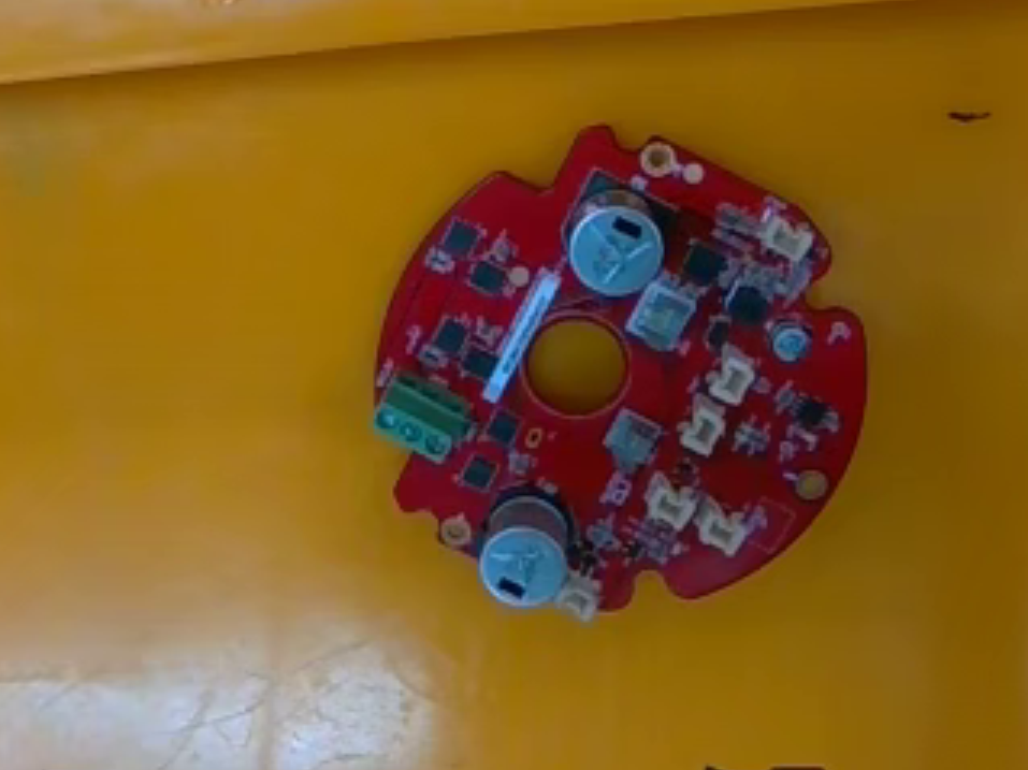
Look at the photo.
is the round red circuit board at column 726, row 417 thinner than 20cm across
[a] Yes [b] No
a
